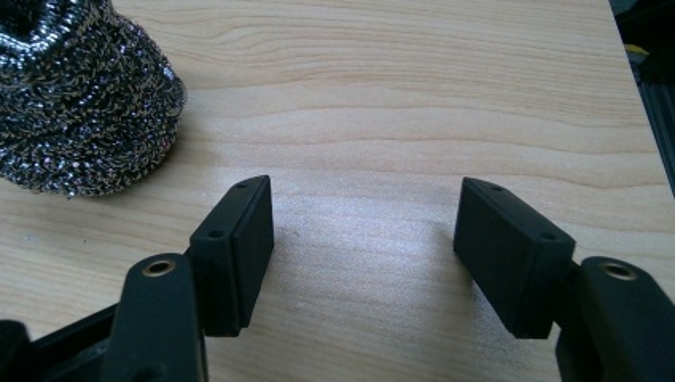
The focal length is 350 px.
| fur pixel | Not found. |
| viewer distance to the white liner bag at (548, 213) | Not visible. |
| the scouring ball at (80, 96) depth from viewpoint | 8.3 cm. |
